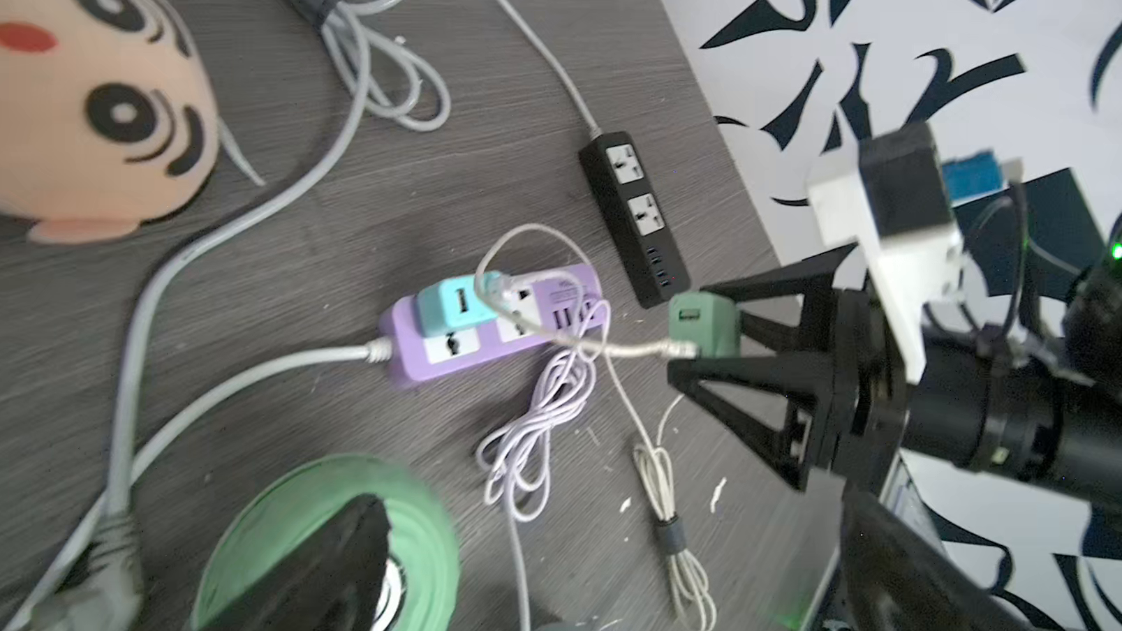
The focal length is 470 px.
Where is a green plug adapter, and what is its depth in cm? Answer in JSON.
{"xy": [704, 322], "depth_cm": 23.6}
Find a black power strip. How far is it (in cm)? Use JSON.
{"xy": [638, 218], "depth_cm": 43.9}
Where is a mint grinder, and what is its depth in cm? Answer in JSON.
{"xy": [429, 556], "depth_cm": 17.9}
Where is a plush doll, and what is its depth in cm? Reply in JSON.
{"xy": [58, 72], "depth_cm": 17.2}
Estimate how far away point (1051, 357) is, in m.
0.190
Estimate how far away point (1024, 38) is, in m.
0.465
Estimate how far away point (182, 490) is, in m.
0.220
